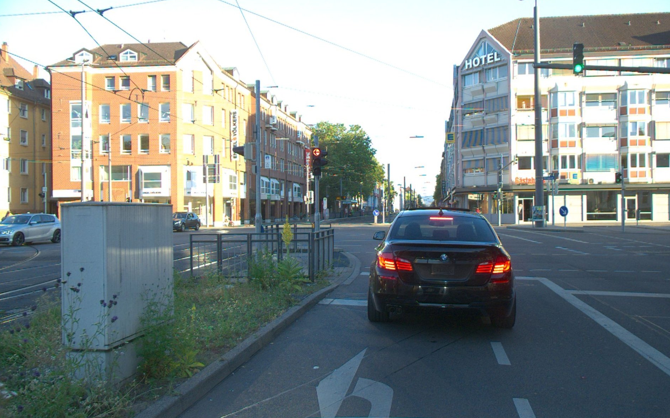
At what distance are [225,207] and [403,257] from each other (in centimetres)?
7106

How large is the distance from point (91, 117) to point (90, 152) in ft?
12.0

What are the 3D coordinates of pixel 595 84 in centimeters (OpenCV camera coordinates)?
(2622, -1197, 5719)

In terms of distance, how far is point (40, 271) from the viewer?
1534 cm

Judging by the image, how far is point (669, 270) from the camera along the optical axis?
14.5 m

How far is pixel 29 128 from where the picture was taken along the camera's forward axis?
7099cm

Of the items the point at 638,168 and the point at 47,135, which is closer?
the point at 638,168

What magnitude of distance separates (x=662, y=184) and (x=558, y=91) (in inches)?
524

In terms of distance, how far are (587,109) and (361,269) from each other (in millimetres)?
51617

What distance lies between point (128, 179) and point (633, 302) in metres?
60.8

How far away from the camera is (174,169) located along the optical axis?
62.7 meters

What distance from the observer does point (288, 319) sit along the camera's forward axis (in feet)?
23.8

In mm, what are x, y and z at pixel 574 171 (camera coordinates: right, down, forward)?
(24077, -3585, 57237)

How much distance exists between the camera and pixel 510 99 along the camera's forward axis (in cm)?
5790

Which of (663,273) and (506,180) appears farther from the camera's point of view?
(506,180)

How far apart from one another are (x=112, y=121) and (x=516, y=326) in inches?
2492

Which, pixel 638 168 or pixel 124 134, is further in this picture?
pixel 124 134

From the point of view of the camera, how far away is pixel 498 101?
5930 centimetres

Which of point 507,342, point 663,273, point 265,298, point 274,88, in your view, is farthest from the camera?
point 274,88

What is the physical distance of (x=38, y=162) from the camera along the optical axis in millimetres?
72379

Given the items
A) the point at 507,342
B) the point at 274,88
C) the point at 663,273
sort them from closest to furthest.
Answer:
1. the point at 507,342
2. the point at 663,273
3. the point at 274,88

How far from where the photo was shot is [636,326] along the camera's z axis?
755cm

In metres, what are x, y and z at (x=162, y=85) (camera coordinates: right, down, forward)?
(-18.93, -12.96, 63.02)
